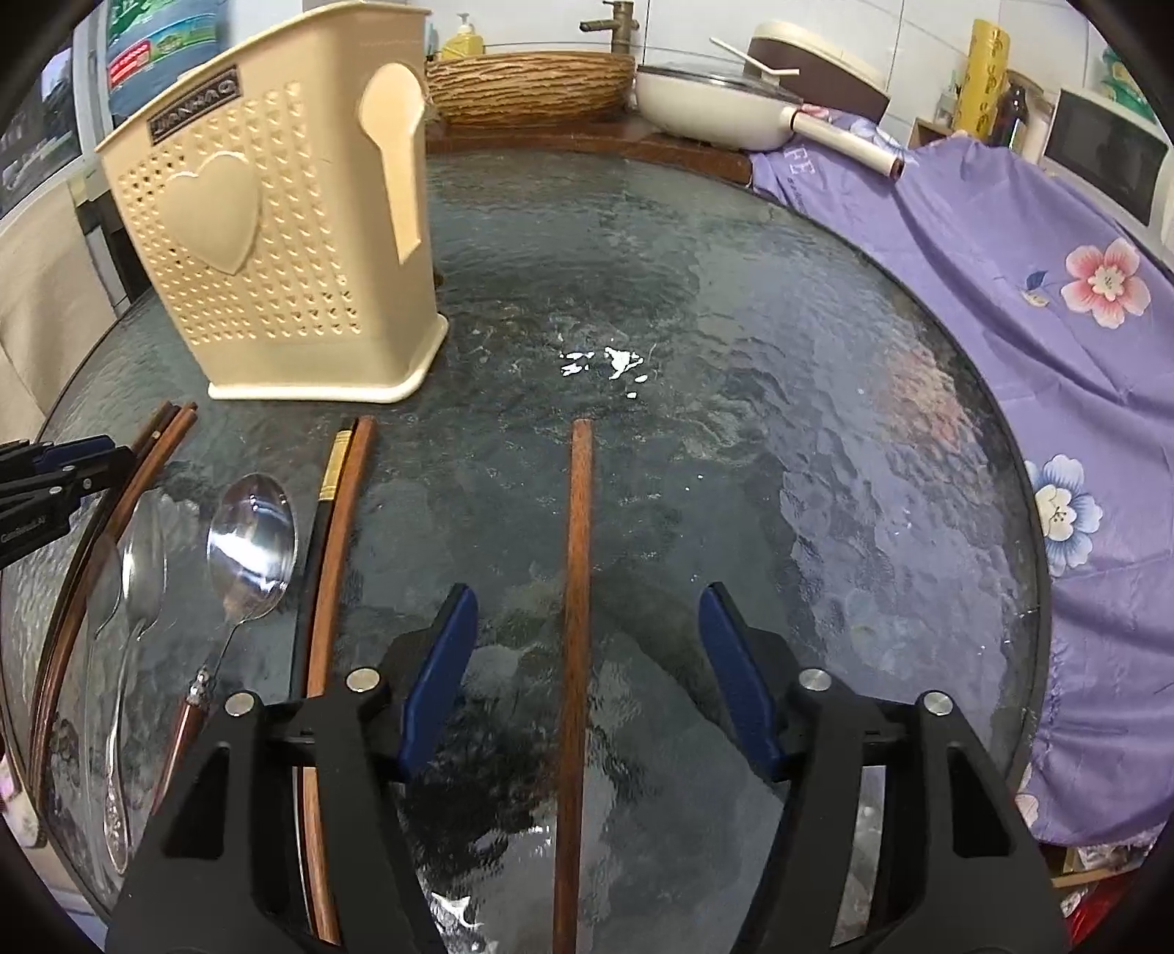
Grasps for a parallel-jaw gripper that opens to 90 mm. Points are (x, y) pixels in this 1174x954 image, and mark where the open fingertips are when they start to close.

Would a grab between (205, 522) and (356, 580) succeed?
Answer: Yes

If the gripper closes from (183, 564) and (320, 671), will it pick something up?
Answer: No

